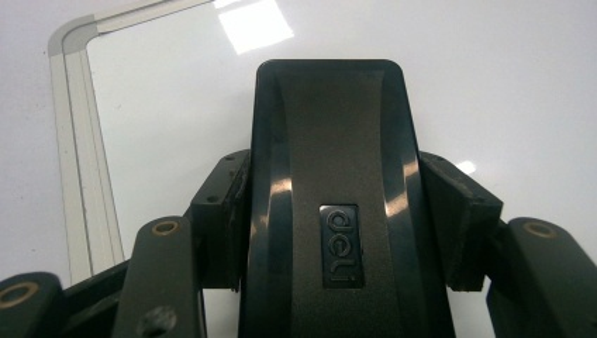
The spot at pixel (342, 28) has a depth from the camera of 16 centimetres.
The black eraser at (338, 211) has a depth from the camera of 8 centimetres.
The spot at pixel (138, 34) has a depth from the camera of 16 centimetres.
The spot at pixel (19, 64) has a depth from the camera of 17 centimetres.
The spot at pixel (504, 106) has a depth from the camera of 14 centimetres.
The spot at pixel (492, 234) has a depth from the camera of 7 centimetres.
